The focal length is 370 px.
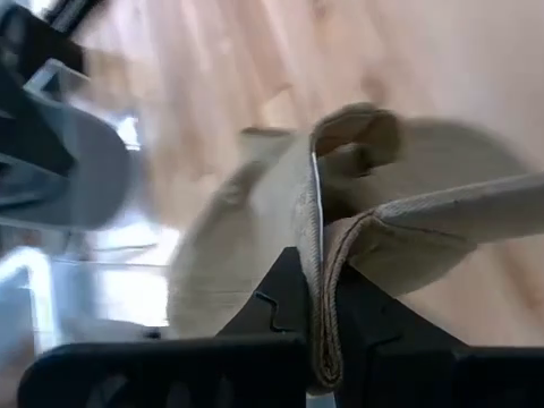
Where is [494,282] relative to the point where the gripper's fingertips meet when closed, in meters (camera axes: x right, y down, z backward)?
(0.136, 0.034, -0.132)

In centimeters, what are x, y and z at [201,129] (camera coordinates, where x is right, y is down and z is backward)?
(-8.1, -8.6, -43.1)

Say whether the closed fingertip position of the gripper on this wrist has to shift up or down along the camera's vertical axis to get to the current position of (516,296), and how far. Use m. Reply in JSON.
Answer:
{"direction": "down", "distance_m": 0.041}

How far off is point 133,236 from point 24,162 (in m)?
0.282

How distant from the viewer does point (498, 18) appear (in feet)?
0.841

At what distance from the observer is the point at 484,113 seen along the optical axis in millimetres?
255

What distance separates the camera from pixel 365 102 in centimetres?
31.1

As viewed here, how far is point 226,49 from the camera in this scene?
1.383ft

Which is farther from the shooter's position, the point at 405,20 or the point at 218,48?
the point at 218,48

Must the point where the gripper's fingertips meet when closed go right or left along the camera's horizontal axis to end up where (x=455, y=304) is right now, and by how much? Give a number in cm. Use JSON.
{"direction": "right", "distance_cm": 11.5}

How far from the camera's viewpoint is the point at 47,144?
8.41 inches

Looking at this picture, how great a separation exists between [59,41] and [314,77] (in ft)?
1.481

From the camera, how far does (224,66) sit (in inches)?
16.53

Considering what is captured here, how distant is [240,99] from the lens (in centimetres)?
39.9

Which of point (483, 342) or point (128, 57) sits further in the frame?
point (128, 57)

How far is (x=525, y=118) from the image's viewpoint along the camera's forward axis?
0.240 m

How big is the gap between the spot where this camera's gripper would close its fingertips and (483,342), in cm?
19.9

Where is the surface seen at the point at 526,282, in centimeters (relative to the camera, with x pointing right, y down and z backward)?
(16.7, 5.2, -23.0)

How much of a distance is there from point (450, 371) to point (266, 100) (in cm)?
36.2

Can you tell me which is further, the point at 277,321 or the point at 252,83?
the point at 252,83

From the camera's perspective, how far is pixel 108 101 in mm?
556

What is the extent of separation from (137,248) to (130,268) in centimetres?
2.7

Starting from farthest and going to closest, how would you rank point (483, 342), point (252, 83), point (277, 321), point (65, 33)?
point (65, 33) > point (252, 83) > point (483, 342) > point (277, 321)

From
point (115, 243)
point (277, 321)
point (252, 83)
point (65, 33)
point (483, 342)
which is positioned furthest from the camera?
point (65, 33)

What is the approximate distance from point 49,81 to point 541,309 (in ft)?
2.048

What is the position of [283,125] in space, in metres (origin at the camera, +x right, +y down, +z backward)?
(0.012, -0.077, -0.361)

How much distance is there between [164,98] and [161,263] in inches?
8.27
